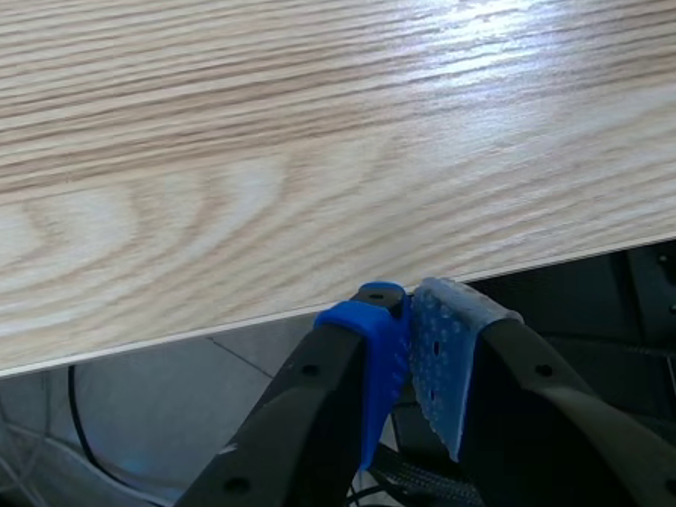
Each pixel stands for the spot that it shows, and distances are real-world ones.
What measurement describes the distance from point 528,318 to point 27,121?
29.7 centimetres

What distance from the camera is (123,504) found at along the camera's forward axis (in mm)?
830

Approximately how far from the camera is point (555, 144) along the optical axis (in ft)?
0.43

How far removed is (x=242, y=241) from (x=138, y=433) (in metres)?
0.80

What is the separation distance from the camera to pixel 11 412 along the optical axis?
0.84 meters

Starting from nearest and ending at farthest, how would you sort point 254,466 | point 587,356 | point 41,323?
point 254,466 < point 41,323 < point 587,356

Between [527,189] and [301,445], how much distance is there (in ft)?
0.27

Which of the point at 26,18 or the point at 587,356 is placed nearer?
the point at 26,18

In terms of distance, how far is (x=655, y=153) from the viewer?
133 mm

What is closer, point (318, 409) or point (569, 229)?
point (318, 409)

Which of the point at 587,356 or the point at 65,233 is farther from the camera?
the point at 587,356

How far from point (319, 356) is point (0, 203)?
0.268 ft

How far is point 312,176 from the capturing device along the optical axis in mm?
131

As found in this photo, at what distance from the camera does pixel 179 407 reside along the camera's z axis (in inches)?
33.27

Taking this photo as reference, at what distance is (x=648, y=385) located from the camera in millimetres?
348

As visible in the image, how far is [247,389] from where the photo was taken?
84.7 centimetres

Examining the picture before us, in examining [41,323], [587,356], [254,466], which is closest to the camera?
[254,466]

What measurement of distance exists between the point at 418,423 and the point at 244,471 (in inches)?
11.63

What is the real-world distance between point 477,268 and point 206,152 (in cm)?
6.4

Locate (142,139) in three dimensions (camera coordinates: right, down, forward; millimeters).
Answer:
(-42, -24, 131)

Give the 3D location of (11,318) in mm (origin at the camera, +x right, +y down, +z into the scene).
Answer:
(-69, 14, 127)

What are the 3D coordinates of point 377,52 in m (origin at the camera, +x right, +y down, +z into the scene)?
(0.009, -0.045, 0.134)

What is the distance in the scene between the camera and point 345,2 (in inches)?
5.34
